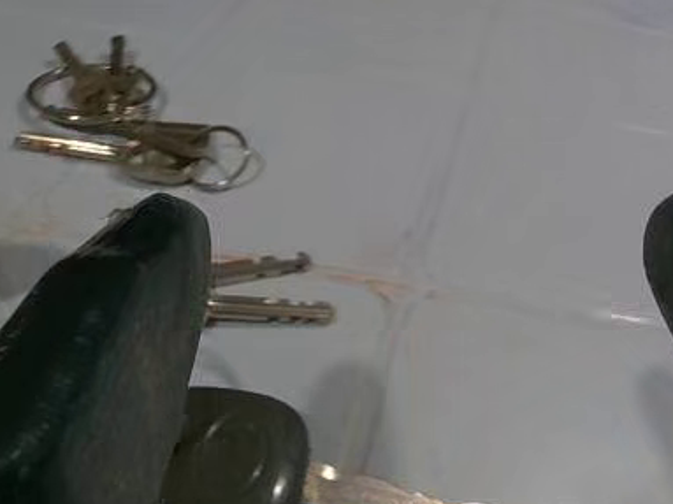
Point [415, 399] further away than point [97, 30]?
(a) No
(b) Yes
a
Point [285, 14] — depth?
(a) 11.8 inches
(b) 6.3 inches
a
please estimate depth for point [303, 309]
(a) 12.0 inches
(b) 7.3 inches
b
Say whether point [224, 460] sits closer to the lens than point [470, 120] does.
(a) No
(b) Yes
b
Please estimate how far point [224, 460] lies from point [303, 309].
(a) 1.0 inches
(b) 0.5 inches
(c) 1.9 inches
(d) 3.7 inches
c
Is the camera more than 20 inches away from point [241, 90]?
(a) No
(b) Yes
a
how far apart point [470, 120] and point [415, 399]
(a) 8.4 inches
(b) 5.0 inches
b
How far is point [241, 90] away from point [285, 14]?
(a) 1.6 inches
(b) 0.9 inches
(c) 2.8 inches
c
